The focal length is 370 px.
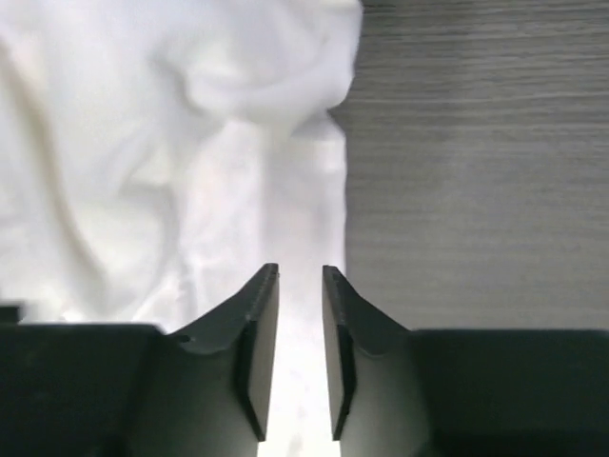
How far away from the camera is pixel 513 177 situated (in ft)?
0.574

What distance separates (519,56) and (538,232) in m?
0.083

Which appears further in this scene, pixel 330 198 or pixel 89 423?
pixel 330 198

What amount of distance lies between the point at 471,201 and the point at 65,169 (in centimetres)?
20.9

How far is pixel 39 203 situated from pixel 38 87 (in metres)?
0.061

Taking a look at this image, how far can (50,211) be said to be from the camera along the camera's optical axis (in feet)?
0.668

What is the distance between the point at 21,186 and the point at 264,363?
0.603ft

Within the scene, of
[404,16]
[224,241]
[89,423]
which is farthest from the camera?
[224,241]

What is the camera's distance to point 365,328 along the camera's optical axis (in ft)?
0.267

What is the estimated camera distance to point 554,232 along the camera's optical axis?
18.1 centimetres

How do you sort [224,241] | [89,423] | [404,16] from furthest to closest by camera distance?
[224,241] > [404,16] > [89,423]

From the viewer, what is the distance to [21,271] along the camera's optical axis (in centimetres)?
21.7

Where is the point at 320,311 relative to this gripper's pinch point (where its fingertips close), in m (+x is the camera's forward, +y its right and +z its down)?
(0.052, 0.010, 0.027)

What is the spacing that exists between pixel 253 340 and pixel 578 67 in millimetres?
175

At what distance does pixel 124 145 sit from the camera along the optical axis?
7.46 inches

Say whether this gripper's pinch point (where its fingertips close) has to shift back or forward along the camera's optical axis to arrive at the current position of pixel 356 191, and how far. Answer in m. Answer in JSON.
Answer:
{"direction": "forward", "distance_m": 0.036}

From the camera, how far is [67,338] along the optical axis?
1.35 inches

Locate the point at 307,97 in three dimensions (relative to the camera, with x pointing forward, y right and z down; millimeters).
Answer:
(169, 1, -59)

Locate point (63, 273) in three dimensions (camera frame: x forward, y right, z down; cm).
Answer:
(21.3, -14.0, 2.6)

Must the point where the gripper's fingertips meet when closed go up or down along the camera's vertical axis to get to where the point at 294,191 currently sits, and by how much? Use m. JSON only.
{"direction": "up", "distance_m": 0.036}

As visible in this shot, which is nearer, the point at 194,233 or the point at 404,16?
the point at 404,16

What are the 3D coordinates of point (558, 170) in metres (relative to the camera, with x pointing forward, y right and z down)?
(0.172, 0.117, -0.027)

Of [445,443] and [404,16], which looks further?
[404,16]

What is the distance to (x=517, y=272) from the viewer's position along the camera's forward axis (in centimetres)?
18.9

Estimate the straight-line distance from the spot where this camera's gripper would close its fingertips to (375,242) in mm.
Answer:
59

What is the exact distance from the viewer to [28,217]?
0.676ft

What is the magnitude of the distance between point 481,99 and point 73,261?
0.749 feet
